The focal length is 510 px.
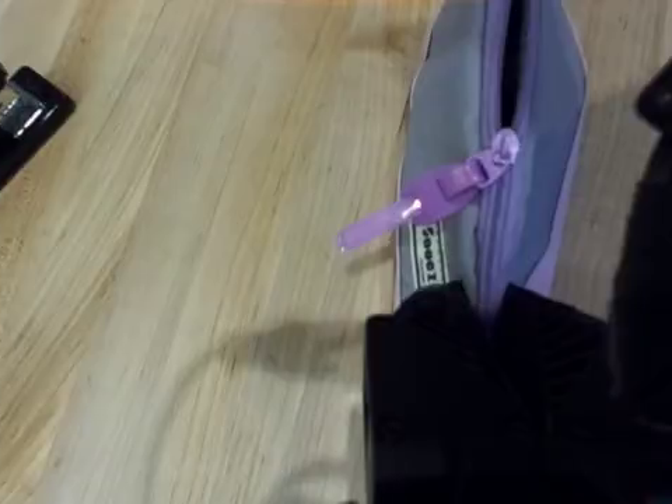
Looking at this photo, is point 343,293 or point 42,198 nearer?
point 343,293

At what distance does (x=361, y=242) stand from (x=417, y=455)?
0.579 ft

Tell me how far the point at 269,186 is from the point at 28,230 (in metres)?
0.145

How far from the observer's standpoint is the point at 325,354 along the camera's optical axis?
269 millimetres

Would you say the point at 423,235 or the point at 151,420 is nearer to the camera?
the point at 423,235

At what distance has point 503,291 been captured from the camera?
0.151 metres

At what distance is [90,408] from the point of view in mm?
277

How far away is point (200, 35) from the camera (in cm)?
32.9

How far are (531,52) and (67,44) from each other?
303mm

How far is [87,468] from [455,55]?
26.6 cm

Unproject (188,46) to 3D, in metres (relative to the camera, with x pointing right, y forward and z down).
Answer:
(-0.093, 0.328, -0.130)

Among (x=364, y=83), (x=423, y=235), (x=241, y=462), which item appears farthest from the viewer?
(x=364, y=83)

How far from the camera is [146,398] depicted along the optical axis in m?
0.275

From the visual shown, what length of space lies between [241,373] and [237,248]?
0.069 metres

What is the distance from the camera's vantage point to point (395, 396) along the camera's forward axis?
107mm

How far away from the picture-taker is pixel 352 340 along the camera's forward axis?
26.9 centimetres

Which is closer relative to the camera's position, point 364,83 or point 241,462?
point 241,462

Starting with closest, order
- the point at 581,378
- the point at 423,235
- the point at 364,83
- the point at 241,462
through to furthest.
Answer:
the point at 581,378, the point at 423,235, the point at 241,462, the point at 364,83

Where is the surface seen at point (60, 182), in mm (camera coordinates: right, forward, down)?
(-165, 314, -42)

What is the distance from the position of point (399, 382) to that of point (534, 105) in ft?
0.348

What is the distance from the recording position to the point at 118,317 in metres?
0.288

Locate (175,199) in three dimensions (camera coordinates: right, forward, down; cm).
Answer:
(-9.3, 30.2, -3.1)

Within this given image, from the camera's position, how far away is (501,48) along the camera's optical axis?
16.5 cm
